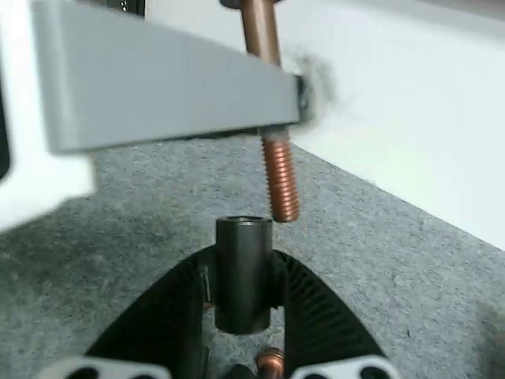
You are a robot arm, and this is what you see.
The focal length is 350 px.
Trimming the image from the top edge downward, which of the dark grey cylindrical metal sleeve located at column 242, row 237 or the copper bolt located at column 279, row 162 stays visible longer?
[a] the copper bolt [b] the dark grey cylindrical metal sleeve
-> b
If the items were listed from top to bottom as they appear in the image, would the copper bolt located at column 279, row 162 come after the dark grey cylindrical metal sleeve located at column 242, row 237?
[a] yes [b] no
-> b
